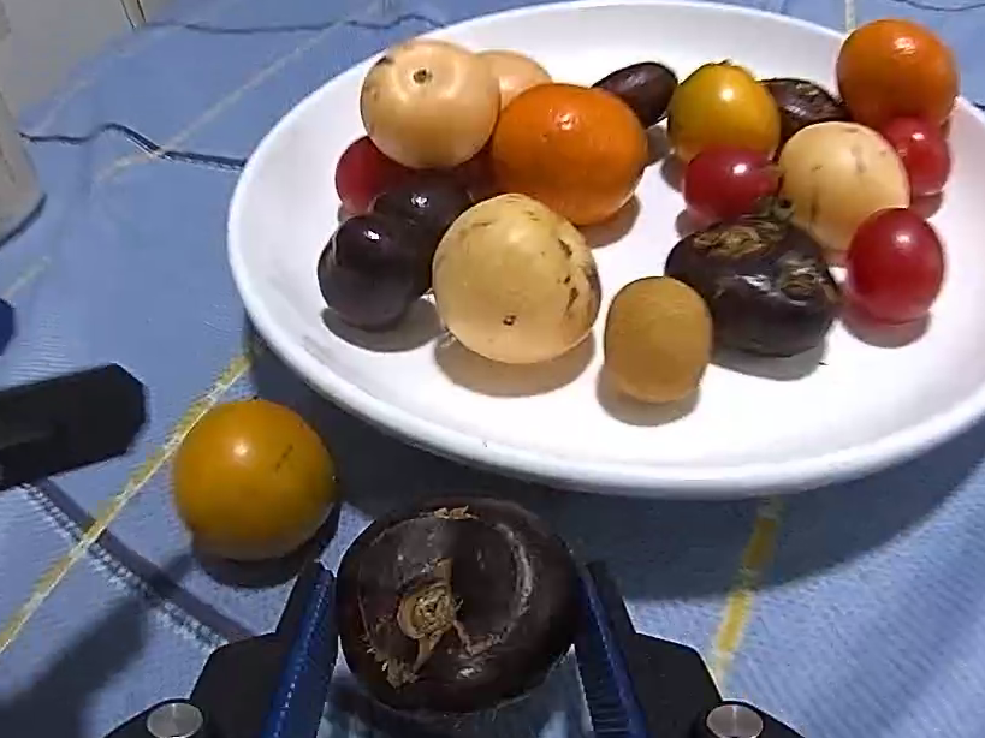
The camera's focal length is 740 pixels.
Query: If paint floods the photo upward from the bottom, does the tomato located at (897, 263) stay clear of it longer than the dark wrinkled fruit located at (456, 594)?
Result: yes
Query: Of the dark wrinkled fruit located at (456, 594) or the small tan fruit located at (657, 317), which would a left-moving sweep hit last?
Result: the dark wrinkled fruit
Query: If this photo were flipped left-to-right, would the tomato located at (897, 263) appear to the right or left of the small tan fruit located at (657, 317)?
Result: left
Query: A person stands across from the camera looking straight at it. To that person, is the tomato located at (897, 263) on the left or right side of the dark wrinkled fruit located at (456, 594)?
Result: left
Query: Ranking the objects by how close they appear to the image's bottom edge, closest first, does the dark wrinkled fruit located at (456, 594) rank above the small tan fruit located at (657, 317)?
Result: yes
